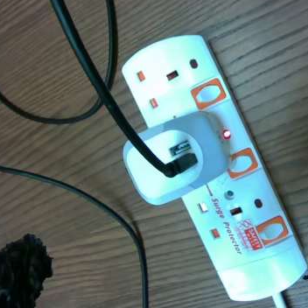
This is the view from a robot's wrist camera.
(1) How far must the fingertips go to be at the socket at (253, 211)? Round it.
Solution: 5 inches.
